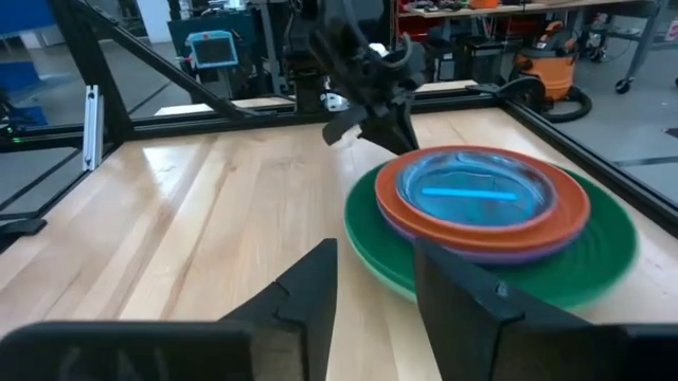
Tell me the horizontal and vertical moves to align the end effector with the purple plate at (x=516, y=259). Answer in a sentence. 0.125m to the right and 0.086m down should do it.
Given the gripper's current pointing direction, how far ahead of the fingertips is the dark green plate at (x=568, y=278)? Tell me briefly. 0.121m more.
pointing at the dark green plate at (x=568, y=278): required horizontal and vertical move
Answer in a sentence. That's 0.161m to the right and 0.095m down.
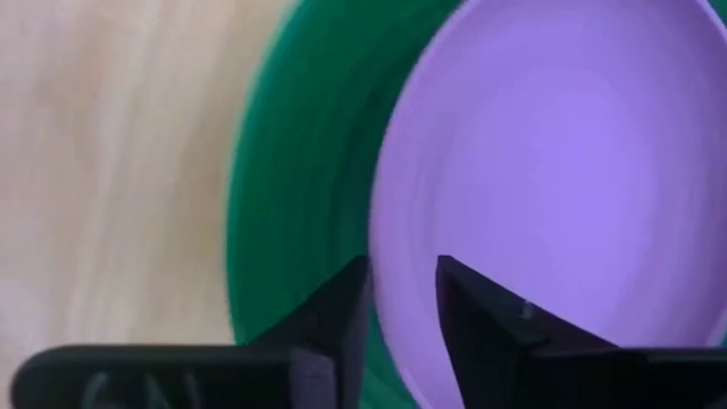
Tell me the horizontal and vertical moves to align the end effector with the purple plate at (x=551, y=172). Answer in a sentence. 0.069m to the right and 0.015m up should do it.
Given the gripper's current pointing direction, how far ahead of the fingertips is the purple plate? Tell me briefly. 0.055m more.
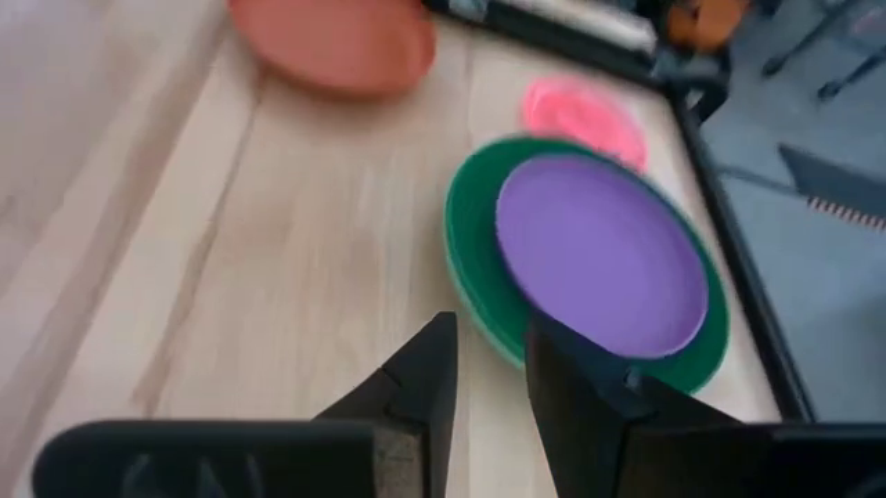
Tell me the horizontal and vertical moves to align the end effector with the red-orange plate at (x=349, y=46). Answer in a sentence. 0.107m to the left and 0.091m up should do it.
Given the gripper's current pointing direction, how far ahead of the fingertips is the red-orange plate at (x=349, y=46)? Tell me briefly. 0.397m more.
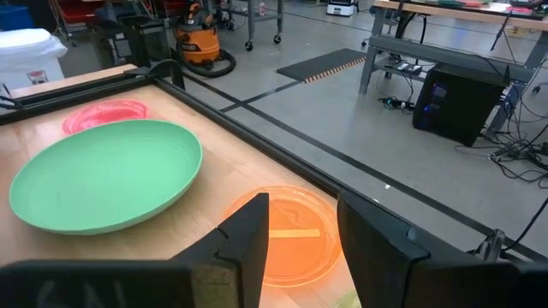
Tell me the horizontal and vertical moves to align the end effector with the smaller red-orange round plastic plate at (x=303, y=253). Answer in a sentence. 0.024m to the right and 0.176m down should do it.
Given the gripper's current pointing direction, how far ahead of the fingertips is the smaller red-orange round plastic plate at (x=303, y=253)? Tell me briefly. 0.180m more.
